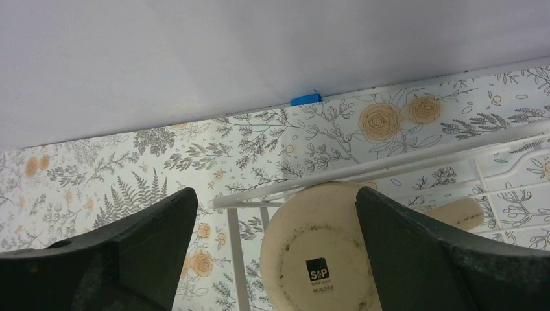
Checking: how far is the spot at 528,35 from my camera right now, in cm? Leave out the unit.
20.4
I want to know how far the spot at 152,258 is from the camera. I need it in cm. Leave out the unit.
9.8
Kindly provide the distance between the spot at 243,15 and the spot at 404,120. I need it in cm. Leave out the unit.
17.5
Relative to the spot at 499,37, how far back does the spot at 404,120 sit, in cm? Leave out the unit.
5.9
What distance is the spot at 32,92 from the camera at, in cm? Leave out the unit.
29.4
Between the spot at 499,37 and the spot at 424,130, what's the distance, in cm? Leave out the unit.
8.7
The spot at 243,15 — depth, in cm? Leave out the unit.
18.4
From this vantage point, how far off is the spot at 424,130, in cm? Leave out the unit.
25.7
